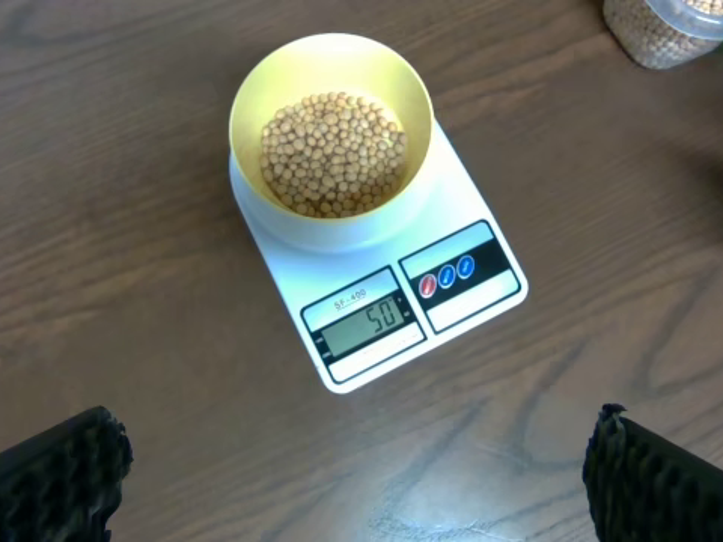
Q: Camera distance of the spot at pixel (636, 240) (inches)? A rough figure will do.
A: Approx. 14 inches
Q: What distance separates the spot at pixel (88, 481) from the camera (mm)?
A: Approx. 83 millimeters
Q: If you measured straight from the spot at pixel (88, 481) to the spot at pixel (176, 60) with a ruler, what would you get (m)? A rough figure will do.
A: Approx. 0.38 meters
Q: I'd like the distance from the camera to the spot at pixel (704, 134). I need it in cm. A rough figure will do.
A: Approx. 37 centimeters
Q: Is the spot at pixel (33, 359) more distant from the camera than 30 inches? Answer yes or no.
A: No
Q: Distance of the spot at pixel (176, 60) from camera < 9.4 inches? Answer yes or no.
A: No
